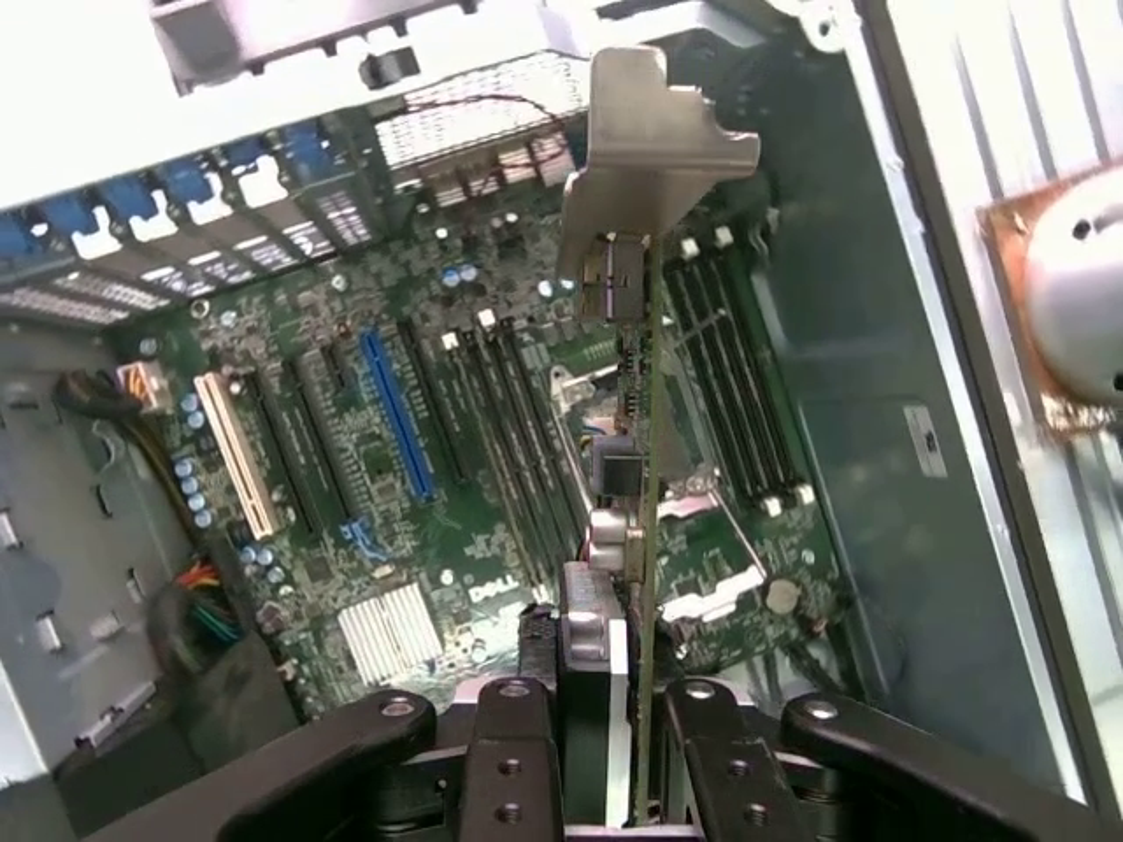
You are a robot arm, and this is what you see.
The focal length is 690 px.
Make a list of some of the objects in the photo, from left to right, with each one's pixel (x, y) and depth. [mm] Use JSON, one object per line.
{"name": "black cable bundle", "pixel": [83, 393], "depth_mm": 286}
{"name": "silver heatsink", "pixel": [390, 634], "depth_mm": 363}
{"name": "silver round metal part", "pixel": [399, 707], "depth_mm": 100}
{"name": "green motherboard", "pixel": [420, 414], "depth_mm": 365}
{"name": "silver round metal part", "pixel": [607, 527], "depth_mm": 148}
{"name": "silver round metal part", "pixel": [611, 556], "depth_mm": 147}
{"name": "silver round metal part", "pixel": [783, 597], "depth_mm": 390}
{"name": "silver round metal part", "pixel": [820, 709], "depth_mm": 101}
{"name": "silver round metal part", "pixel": [1072, 281], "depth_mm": 394}

